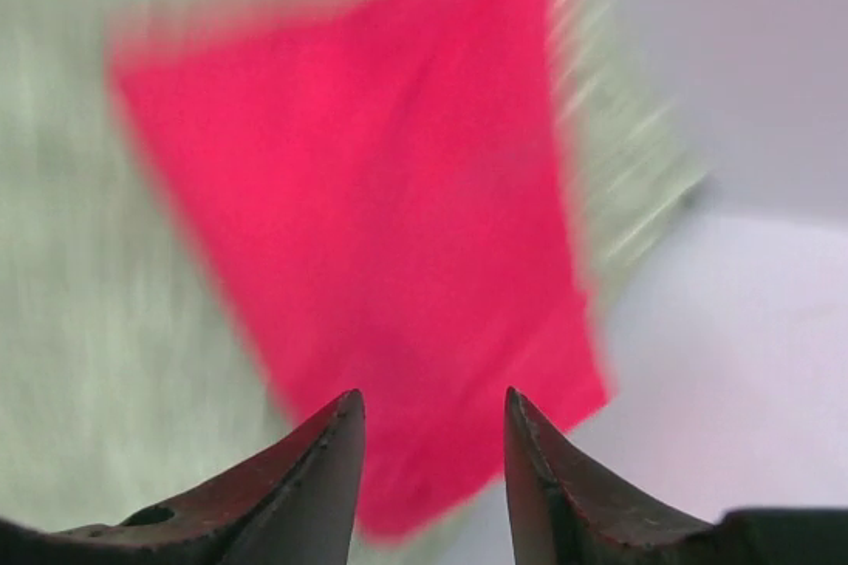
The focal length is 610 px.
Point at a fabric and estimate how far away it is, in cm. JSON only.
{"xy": [387, 251], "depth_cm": 25.3}
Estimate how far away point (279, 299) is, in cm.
23.5
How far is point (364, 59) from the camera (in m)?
0.236
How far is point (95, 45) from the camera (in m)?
0.204
